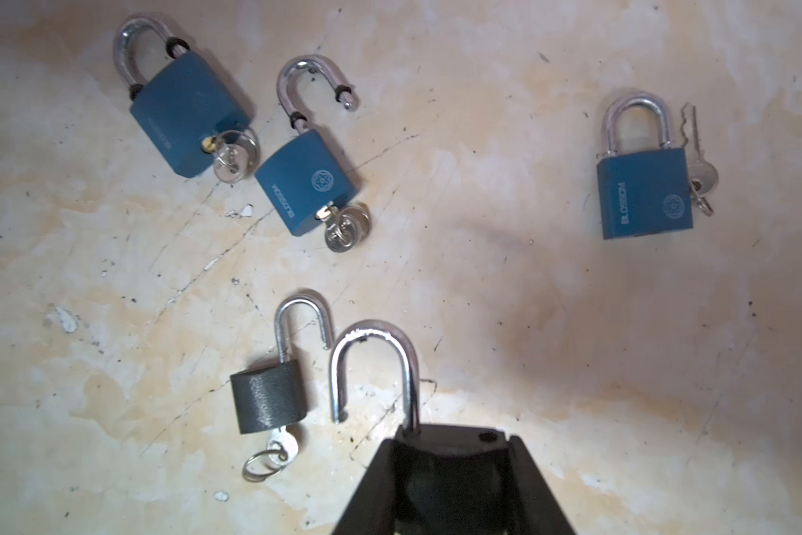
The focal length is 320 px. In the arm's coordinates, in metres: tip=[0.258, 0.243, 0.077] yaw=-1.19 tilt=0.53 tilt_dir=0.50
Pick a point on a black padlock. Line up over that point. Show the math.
Black padlock: at (448, 487)
Spot straight below the gripper: (442, 460)
Error right in the picture ≈ 0.002 m
Error up in the picture ≈ 0.000 m
Picture right, in the arm's axes = (cos(yaw), sin(yaw)) = (cos(-1.19), sin(-1.19)) = (0.372, -0.928)
Picture up, in the arm's axes = (-sin(yaw), cos(yaw)) = (0.928, 0.372)
Move = error right * picture right + error up * picture up = 0.002 * (0.372, -0.928) + 0.000 * (0.928, 0.372) = (0.001, -0.002) m
New position = tip + move = (0.258, 0.243) + (0.001, -0.002) = (0.259, 0.241) m
Distance to move = sqrt(0.001^2 + (-0.002)^2) = 0.002 m
Lined up before the move (within 0.02 m)? 0.002 < 0.02, so yes
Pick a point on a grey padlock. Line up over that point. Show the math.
Grey padlock: at (268, 401)
Spot straight below the gripper: (442, 460)
Error right in the picture ≈ -0.089 m
Error up in the picture ≈ -0.001 m
Picture right, in the arm's axes = (cos(yaw), sin(yaw)) = (cos(-1.19), sin(-1.19)) = (0.372, -0.928)
Picture up, in the arm's axes = (-sin(yaw), cos(yaw)) = (0.928, 0.372)
Move = error right * picture right + error up * picture up = -0.089 * (0.372, -0.928) + (-0.001) * (0.928, 0.372) = (-0.034, 0.082) m
New position = tip + move = (0.258, 0.243) + (-0.034, 0.082) = (0.224, 0.325) m
Distance to move = sqrt((-0.034)^2 + 0.082^2) = 0.089 m
Lined up before the move (within 0.02 m)? 0.089 >= 0.02, so no
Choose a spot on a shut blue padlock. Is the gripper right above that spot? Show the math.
Shut blue padlock: at (187, 117)
Spot straight below the gripper: (442, 460)
Error right in the picture ≈ -0.126 m
Error up in the picture ≈ 0.128 m
Picture right, in the arm's axes = (cos(yaw), sin(yaw)) = (cos(-1.19), sin(-1.19)) = (0.372, -0.928)
Picture up, in the arm's axes = (-sin(yaw), cos(yaw)) = (0.928, 0.372)
Move = error right * picture right + error up * picture up = -0.126 * (0.372, -0.928) + 0.128 * (0.928, 0.372) = (0.072, 0.165) m
New position = tip + move = (0.258, 0.243) + (0.072, 0.165) = (0.330, 0.408) m
Distance to move = sqrt(0.072^2 + 0.165^2) = 0.180 m
Lined up (within 0.02 m)? 0.180 >= 0.02, so no
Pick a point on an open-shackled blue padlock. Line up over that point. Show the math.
Open-shackled blue padlock: at (305, 193)
Spot straight below the gripper: (442, 460)
Error right in the picture ≈ -0.067 m
Error up in the picture ≈ 0.093 m
Picture right, in the arm's axes = (cos(yaw), sin(yaw)) = (cos(-1.19), sin(-1.19)) = (0.372, -0.928)
Picture up, in the arm's axes = (-sin(yaw), cos(yaw)) = (0.928, 0.372)
Move = error right * picture right + error up * picture up = -0.067 * (0.372, -0.928) + 0.093 * (0.928, 0.372) = (0.061, 0.097) m
New position = tip + move = (0.258, 0.243) + (0.061, 0.097) = (0.319, 0.340) m
Distance to move = sqrt(0.061^2 + 0.097^2) = 0.115 m
Lined up before the move (within 0.02 m)? 0.115 >= 0.02, so no
